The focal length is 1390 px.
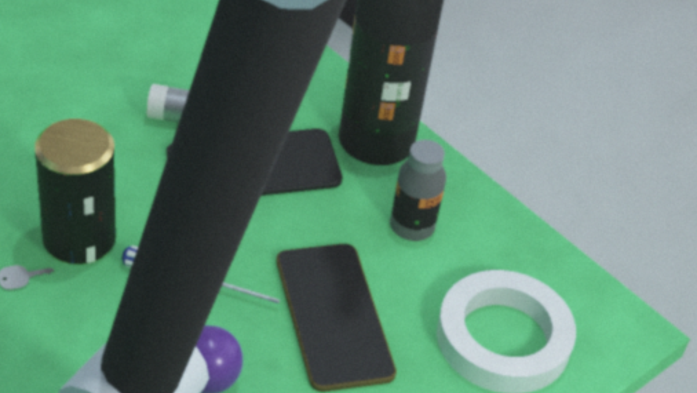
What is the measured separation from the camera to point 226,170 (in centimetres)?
73.6

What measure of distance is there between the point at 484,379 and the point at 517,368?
0.095ft

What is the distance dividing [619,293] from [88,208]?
478 millimetres

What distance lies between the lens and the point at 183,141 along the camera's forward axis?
0.743 metres

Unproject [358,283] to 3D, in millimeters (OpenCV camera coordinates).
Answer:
(9, 76, 1224)

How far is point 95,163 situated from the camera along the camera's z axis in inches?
44.67

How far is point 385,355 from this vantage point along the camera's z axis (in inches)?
46.17

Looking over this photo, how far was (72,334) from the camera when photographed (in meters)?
1.161

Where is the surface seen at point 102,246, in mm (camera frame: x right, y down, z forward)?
(-216, 43, 1207)

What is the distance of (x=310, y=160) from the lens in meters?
1.324

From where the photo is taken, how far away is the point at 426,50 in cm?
125.2

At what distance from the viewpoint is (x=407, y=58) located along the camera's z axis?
4.088ft

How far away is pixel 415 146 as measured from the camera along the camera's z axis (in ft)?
4.027

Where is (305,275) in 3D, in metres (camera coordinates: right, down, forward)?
(-0.038, 0.069, 1.224)
